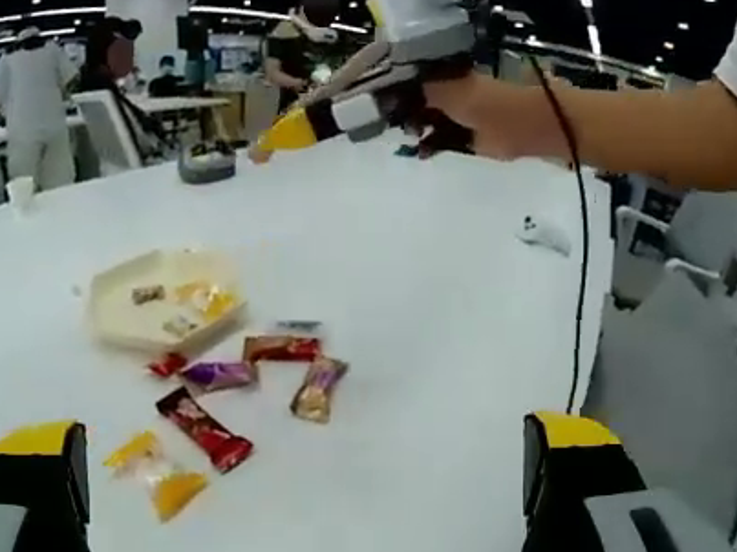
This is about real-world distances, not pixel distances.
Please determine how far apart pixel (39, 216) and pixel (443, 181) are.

99.7 cm

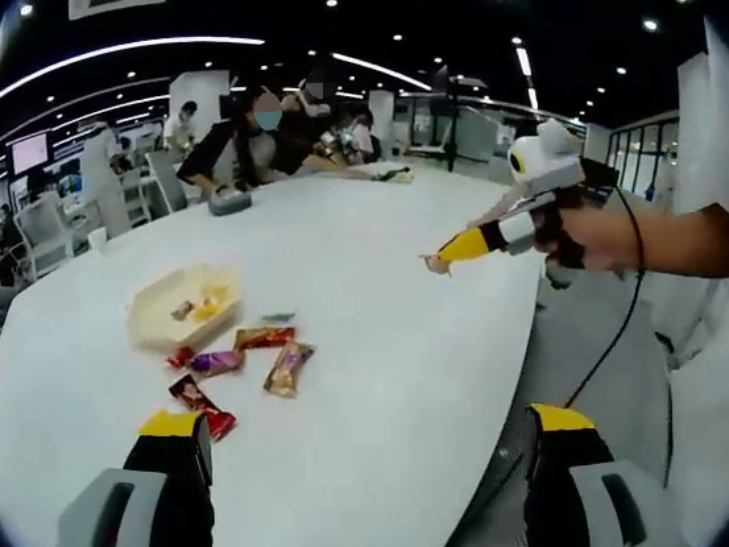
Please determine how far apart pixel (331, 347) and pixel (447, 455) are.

17.1 cm

